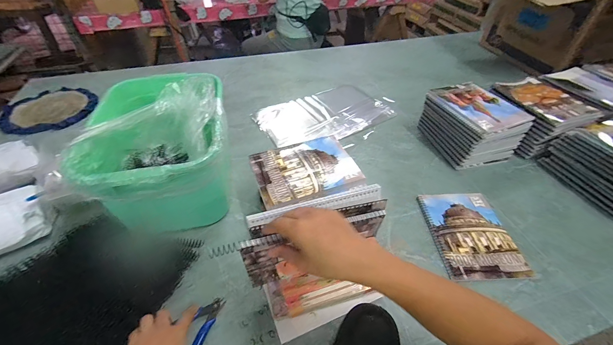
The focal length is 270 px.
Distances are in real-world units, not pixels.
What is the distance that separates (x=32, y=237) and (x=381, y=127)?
837mm

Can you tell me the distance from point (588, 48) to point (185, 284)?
4.438 feet

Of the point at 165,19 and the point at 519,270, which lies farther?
the point at 165,19

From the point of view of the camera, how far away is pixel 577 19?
0.875 m

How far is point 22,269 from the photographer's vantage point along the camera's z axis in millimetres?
460

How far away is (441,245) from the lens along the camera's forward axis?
1.767 feet

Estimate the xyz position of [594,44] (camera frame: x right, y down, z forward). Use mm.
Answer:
(933, -415, 888)

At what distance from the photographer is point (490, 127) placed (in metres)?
0.633

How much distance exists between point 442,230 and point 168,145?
0.641m

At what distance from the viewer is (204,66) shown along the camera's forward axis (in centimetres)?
113.5

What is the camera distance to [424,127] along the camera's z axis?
80.3cm

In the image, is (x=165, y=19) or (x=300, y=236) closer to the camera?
(x=300, y=236)

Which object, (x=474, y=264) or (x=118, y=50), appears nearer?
(x=474, y=264)

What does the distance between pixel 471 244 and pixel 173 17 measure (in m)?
2.068

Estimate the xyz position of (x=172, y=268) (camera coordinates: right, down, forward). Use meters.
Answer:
(-0.243, 0.174, 0.499)

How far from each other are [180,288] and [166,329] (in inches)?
4.43

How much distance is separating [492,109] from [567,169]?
22.9 cm

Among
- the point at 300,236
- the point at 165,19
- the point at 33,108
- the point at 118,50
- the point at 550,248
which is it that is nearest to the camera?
the point at 300,236

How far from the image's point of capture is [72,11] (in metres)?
1.764

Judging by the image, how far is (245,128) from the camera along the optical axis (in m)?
0.820

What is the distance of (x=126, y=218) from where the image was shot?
0.516 metres

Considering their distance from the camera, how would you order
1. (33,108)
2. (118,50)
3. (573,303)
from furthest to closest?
(118,50) > (33,108) > (573,303)

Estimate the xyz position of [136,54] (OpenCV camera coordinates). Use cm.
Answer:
(-126.5, -88.1, 204.7)
